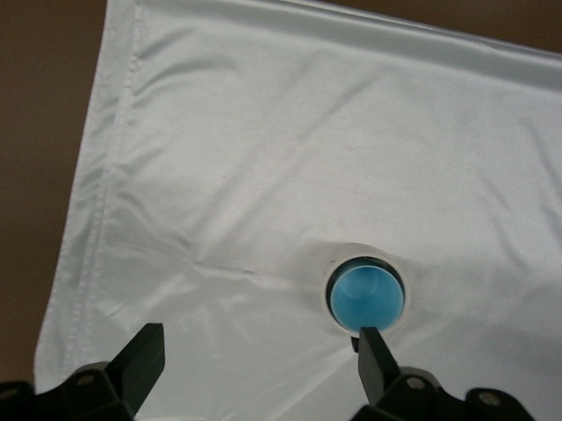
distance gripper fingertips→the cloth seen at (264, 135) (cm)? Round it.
33 centimetres
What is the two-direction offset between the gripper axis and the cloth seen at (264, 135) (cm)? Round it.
2 centimetres left, 14 centimetres up
